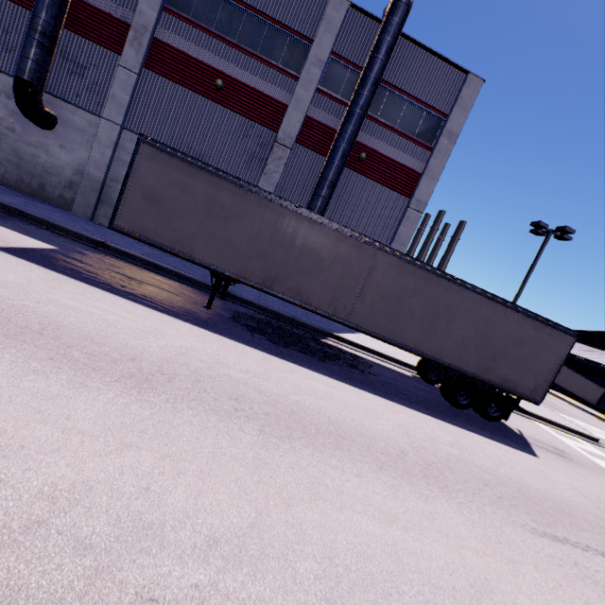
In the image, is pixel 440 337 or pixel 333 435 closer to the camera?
pixel 333 435

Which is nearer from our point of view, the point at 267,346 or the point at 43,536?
the point at 43,536

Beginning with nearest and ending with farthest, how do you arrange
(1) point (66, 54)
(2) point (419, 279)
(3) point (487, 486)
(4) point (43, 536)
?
(4) point (43, 536)
(3) point (487, 486)
(2) point (419, 279)
(1) point (66, 54)

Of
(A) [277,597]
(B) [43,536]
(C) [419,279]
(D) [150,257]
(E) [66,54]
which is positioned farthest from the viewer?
(E) [66,54]

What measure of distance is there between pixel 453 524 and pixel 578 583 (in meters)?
1.76

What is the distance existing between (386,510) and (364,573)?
110cm

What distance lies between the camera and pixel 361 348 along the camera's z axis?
13.2m

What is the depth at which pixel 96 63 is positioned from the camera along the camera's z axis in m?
14.5

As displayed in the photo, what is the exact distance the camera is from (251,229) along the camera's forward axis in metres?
9.12

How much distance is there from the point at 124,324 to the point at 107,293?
1.83 m

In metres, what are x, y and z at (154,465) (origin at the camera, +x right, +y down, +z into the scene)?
(-1.51, 1.66, 3.09)

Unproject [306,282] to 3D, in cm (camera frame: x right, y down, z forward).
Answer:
(13, -64, 947)

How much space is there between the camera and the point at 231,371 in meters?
5.95

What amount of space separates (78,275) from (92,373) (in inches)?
189

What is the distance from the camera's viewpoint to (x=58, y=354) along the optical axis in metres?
4.18

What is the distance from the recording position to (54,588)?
1.90m

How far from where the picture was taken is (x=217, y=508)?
292cm

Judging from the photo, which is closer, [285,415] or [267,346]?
[285,415]

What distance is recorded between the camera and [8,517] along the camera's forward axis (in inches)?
84.8

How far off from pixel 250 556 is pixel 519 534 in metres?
4.46

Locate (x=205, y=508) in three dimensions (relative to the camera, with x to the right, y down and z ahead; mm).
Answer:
(-917, 1946, 2863)

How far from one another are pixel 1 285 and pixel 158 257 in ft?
26.3

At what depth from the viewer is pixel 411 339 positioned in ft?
32.7
